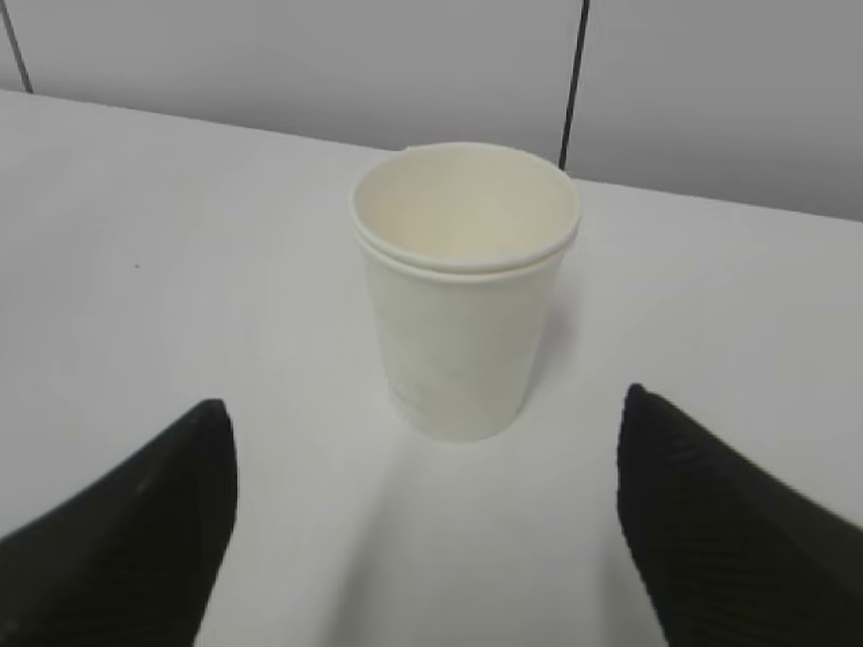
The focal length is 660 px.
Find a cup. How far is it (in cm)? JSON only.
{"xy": [465, 228], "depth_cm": 24.6}
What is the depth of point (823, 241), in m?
0.346
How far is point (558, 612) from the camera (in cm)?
19.0
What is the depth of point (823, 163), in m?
0.416
